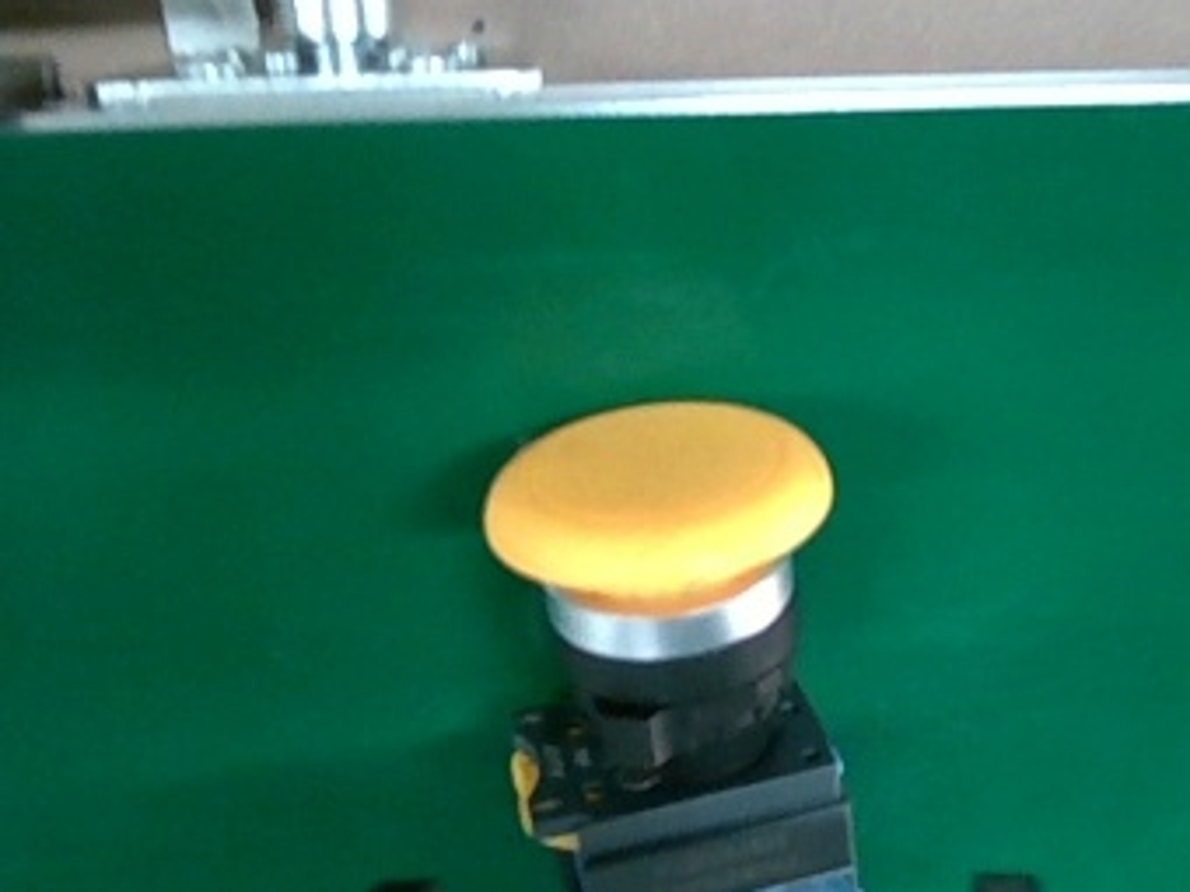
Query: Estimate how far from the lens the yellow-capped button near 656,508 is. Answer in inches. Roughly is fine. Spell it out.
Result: six inches
